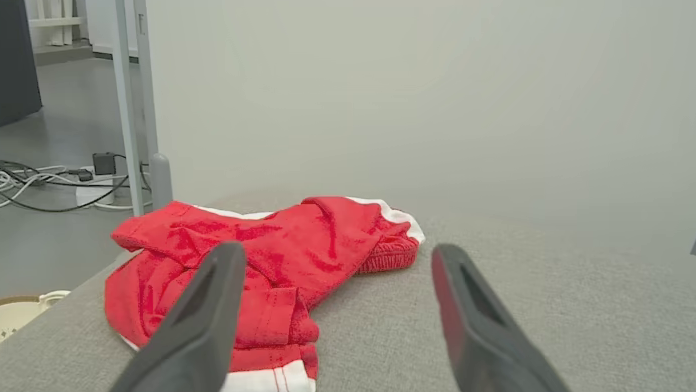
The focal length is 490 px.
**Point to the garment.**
(273,263)

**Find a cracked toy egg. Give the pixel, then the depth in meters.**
no cracked toy egg visible

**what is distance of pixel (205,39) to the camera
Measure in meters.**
0.907

